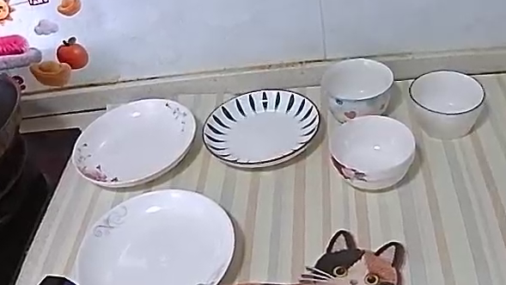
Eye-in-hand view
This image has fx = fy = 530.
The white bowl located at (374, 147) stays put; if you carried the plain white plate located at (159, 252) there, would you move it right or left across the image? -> right
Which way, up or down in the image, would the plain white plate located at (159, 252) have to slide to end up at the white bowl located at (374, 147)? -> up
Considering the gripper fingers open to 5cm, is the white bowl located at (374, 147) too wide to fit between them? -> Yes
